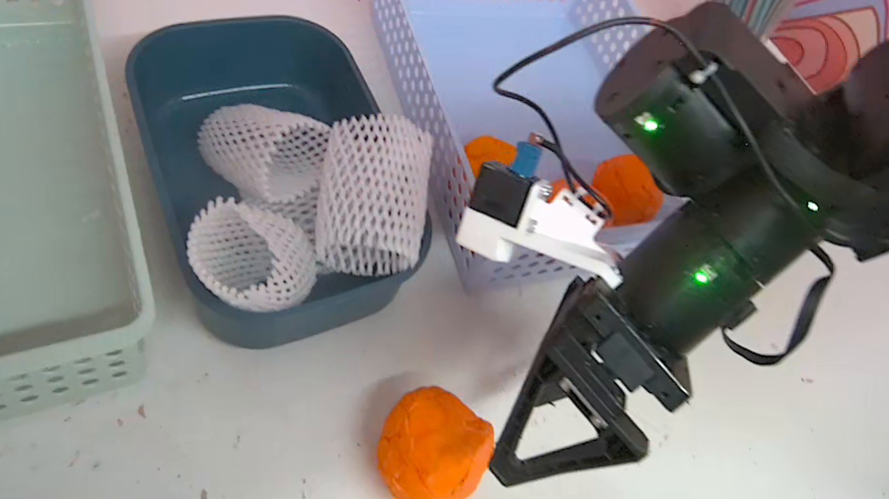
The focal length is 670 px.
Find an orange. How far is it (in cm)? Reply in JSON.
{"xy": [436, 440], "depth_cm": 38.5}
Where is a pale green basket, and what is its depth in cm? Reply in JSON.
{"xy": [2, 315], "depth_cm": 40.7}
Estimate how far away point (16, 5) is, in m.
0.52
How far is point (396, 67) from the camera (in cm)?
60.7
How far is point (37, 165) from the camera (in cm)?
47.0
